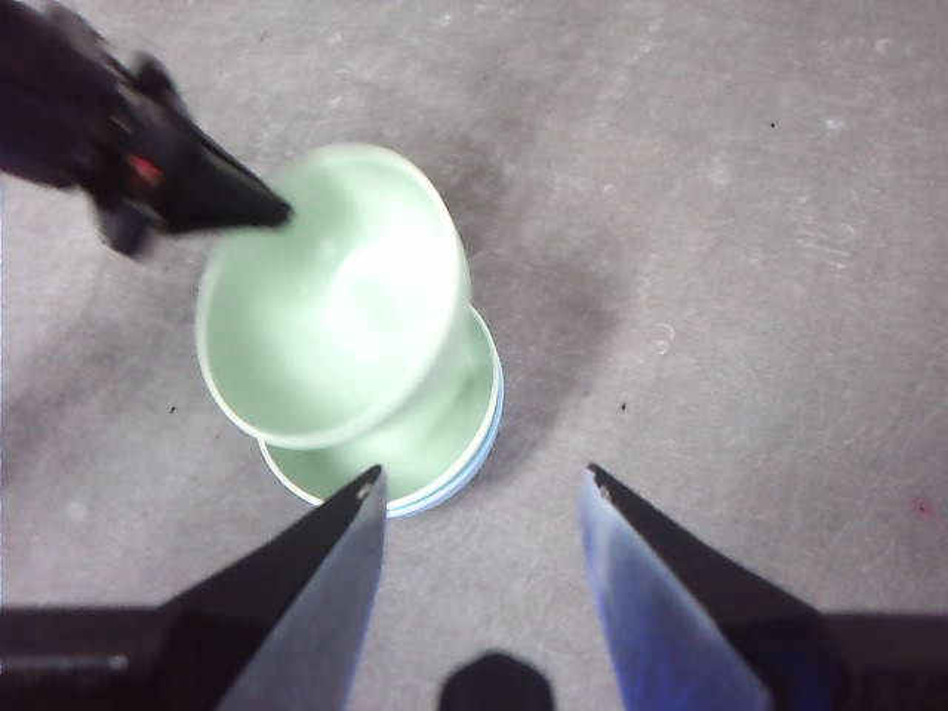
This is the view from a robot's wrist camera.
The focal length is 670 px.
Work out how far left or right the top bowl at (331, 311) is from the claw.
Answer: 80 mm to the left
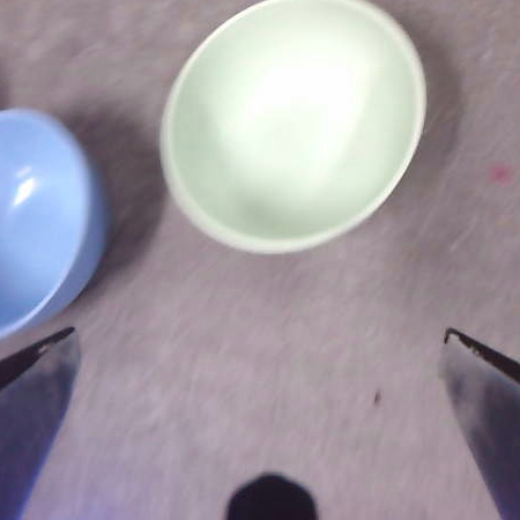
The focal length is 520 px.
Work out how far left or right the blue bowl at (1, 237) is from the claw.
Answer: 180 mm to the left
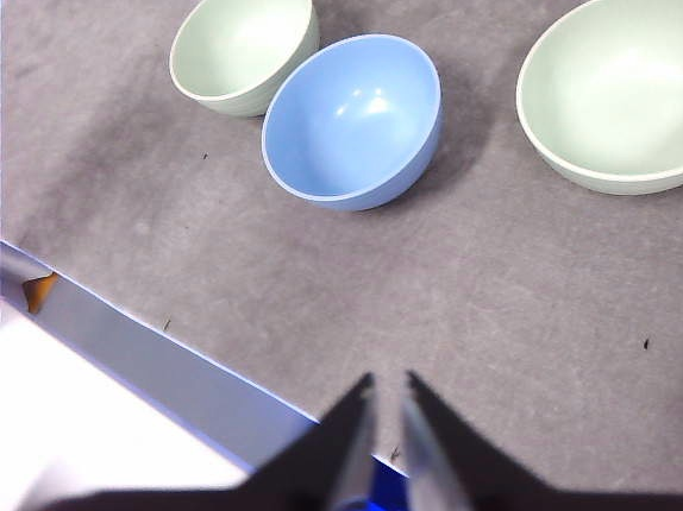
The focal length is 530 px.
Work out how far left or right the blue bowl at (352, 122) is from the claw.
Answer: 29 mm to the left
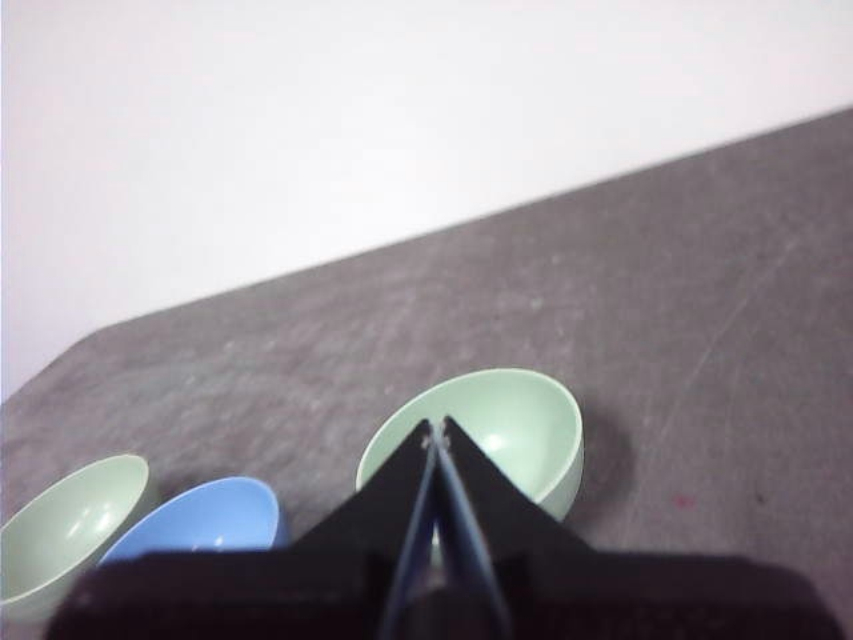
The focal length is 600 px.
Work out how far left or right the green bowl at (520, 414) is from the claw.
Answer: 55 mm to the right
